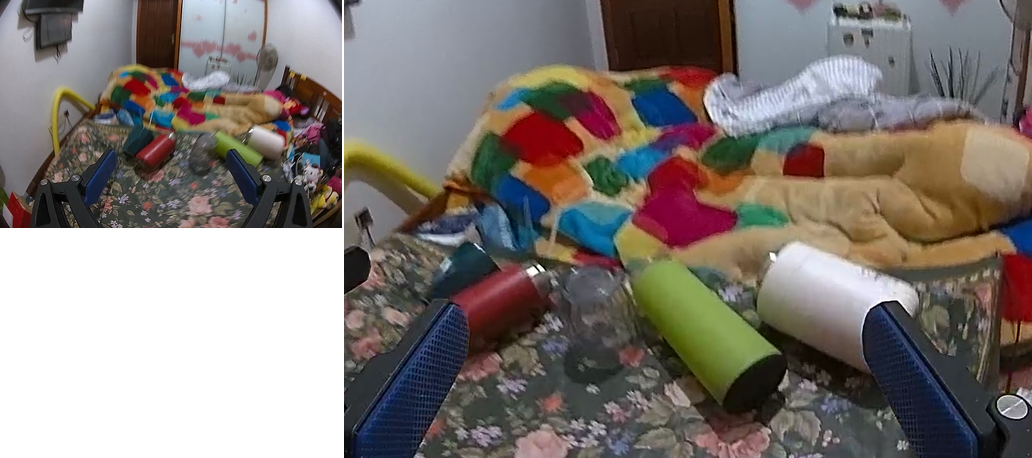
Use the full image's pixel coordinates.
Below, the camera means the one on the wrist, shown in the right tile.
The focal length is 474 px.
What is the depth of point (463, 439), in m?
0.35
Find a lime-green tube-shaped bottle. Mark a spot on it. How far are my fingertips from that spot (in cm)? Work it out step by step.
Where the fingertips would meet: at (663, 305), depth ≈ 12.9 cm
Lime-green tube-shaped bottle: at (713, 334), depth ≈ 37.1 cm
Ahead = object depth - fingertip depth = 37.1 - 12.9 = 24.2 cm
Right of the fingertips ≈ 4.4 cm
Down from the fingertips ≈ 9.4 cm
Distance = √(ahead² + right² + down²) = √(24.2² + 4.4² + 9.4²) = 26.3 cm
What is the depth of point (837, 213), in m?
0.72
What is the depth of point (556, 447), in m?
0.35
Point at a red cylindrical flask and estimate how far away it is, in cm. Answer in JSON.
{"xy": [504, 295], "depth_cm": 46.5}
